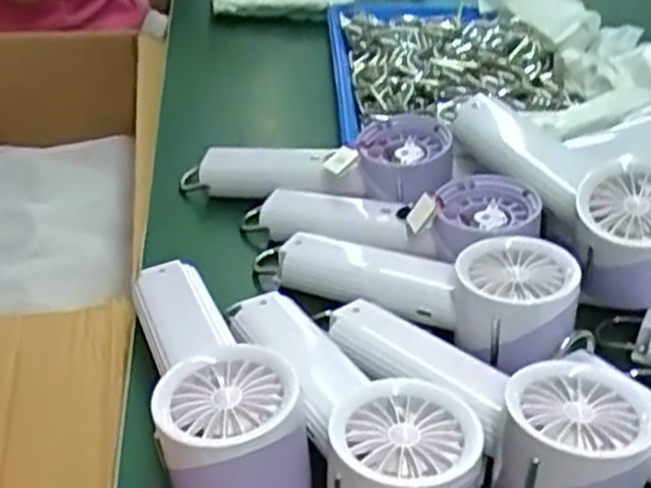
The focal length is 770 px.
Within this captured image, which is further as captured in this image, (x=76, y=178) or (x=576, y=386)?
(x=76, y=178)

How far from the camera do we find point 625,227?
0.419 metres

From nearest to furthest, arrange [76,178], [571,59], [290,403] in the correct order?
[290,403]
[571,59]
[76,178]

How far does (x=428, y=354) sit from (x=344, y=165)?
0.522ft

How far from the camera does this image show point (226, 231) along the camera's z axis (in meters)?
0.543

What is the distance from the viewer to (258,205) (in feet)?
1.733

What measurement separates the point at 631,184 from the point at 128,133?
580 mm

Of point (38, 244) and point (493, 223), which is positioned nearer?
point (493, 223)

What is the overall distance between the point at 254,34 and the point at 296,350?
0.526m

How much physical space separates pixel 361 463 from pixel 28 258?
50.6cm

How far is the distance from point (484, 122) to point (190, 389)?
0.277m

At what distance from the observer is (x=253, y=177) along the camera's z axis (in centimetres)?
55.3

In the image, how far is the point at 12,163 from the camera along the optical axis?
0.806 metres

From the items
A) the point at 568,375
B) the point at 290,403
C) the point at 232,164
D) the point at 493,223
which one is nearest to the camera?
the point at 290,403

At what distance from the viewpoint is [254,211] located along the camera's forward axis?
52.3 centimetres

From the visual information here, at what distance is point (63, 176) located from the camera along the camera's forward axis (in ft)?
2.691

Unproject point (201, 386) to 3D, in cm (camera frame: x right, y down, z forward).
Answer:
(-5.4, 6.3, 33.9)

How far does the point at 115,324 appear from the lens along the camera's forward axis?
47.7cm

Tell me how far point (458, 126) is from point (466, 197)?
0.060 metres

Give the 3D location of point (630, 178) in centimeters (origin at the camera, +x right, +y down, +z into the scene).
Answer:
(16.8, -3.6, 43.1)

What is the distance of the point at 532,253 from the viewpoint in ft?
1.370

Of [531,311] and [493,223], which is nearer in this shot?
[531,311]

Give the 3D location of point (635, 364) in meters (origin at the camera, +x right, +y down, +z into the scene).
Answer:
(0.174, 0.067, 0.437)
